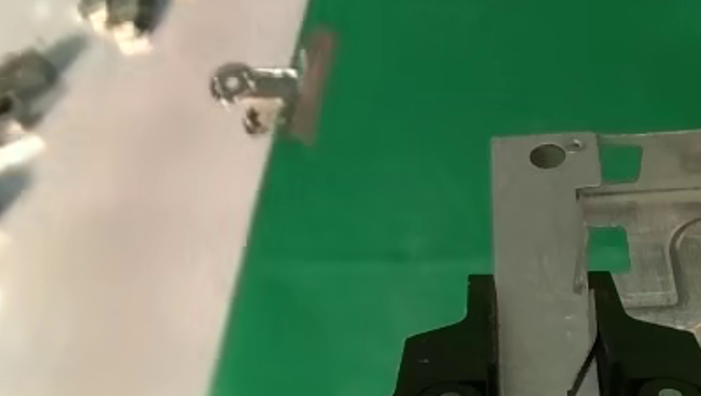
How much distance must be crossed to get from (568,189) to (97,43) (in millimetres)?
674

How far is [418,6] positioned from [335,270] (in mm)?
168

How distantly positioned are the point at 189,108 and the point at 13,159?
0.548 feet

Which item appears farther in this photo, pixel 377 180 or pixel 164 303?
pixel 164 303

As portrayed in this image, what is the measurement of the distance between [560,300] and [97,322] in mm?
481

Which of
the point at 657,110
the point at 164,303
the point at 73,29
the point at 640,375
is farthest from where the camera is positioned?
the point at 73,29

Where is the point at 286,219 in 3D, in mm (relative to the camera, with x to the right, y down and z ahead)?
(-30, 11, 395)

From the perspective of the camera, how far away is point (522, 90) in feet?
1.259

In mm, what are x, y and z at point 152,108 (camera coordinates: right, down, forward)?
(-159, -72, 687)

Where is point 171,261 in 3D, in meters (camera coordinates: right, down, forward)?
(-0.125, 0.047, 0.580)

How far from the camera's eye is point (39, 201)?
2.207 feet

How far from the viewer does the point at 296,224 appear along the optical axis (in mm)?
390

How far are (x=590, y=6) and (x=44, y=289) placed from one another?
444 mm

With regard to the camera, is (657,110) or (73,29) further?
(73,29)

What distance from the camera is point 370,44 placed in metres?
0.443

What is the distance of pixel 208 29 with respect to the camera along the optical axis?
2.361 feet

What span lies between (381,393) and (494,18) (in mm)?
213

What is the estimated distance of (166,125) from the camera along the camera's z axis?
0.668m

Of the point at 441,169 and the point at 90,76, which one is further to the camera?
the point at 90,76

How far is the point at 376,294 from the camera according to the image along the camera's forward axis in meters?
0.351

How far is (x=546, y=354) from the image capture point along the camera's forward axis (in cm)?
14.3

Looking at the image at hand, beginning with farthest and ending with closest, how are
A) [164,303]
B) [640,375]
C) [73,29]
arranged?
[73,29], [164,303], [640,375]

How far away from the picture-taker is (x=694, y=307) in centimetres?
17.6
